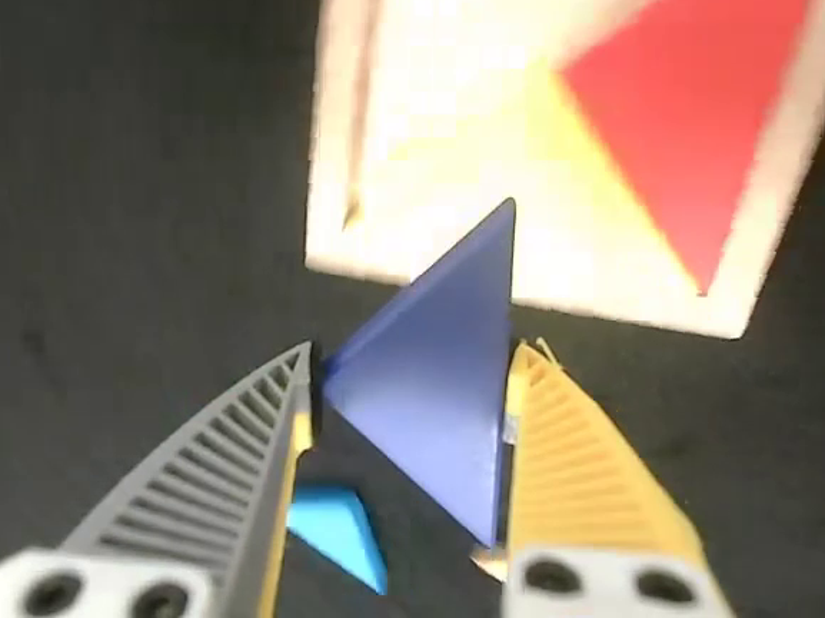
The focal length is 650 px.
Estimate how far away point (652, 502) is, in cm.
8.6
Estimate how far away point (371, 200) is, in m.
0.186
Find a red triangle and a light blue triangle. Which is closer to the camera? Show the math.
Red triangle: at (678, 92), depth ≈ 15.4 cm
Light blue triangle: at (328, 518), depth ≈ 22.0 cm
Comparison: 15.4 < 22.0
Answer: red triangle
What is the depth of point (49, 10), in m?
0.195
